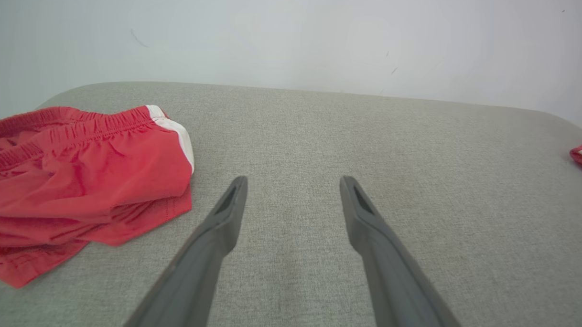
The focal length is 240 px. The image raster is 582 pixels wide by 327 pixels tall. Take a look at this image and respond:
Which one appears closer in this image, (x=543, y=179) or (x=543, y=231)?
(x=543, y=231)

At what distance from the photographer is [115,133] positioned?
0.17m

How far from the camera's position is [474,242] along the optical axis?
0.20m

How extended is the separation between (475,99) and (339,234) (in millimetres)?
685

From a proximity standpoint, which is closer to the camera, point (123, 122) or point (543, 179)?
point (123, 122)

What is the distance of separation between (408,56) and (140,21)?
57.1cm

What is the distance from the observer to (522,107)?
2.160 ft

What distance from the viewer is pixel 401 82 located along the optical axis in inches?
22.42

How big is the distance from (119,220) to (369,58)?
548mm

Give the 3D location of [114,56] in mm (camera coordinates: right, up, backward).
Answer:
(-370, 224, -464)

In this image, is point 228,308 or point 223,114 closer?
point 228,308

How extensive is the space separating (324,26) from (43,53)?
584 millimetres

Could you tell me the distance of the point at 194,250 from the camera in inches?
2.70

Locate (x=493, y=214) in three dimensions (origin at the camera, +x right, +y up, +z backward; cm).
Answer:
(19.6, -4.9, -21.9)

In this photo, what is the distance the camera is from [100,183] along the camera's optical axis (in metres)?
0.15

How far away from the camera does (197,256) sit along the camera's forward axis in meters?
0.07

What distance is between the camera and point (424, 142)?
29.0 centimetres
